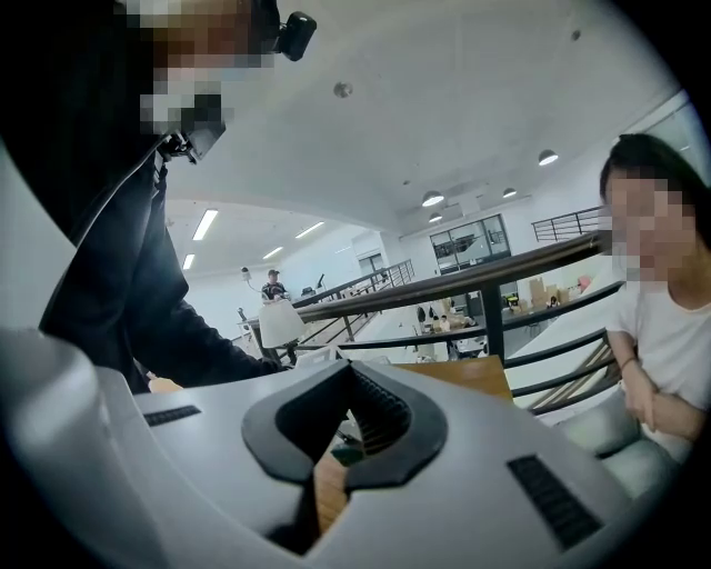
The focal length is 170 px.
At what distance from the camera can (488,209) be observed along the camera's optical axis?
5.413 m

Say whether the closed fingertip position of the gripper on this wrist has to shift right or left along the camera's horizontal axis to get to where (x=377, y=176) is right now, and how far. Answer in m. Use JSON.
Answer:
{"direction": "right", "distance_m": 0.635}

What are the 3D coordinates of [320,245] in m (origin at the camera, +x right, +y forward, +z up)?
(-1.242, 6.307, 1.380)

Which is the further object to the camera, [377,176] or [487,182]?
[487,182]

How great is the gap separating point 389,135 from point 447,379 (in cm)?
379.9

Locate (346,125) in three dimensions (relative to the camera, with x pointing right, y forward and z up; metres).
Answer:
(-0.111, 2.166, 2.556)

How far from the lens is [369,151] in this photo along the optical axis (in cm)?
295.5

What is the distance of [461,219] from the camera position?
6075 millimetres

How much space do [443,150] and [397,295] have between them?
4.733 metres

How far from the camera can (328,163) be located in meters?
2.645

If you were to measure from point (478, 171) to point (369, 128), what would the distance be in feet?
15.605

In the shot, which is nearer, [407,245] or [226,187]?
[226,187]

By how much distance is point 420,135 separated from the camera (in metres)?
2.692

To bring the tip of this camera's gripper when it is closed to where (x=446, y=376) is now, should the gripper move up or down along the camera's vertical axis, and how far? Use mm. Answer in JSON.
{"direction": "down", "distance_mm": 246}

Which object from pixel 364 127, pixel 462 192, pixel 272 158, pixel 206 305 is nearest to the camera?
pixel 272 158

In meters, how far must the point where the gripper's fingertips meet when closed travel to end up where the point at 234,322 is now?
6.780

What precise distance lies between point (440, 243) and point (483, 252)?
2.051 meters

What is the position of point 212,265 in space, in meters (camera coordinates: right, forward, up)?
(-4.680, 4.655, 0.532)

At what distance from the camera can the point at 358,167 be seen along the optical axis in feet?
10.976

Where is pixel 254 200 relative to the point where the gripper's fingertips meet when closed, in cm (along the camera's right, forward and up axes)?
(-108.5, 151.3, 95.1)

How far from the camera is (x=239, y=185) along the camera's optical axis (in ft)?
4.510

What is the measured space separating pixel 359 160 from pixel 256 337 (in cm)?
372.3

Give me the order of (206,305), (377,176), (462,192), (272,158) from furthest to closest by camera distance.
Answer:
(462,192), (206,305), (377,176), (272,158)

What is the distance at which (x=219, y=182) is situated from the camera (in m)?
1.191

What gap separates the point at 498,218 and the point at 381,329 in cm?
749.7

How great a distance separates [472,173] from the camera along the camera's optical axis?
456.8 cm

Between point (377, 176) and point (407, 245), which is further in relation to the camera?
point (407, 245)
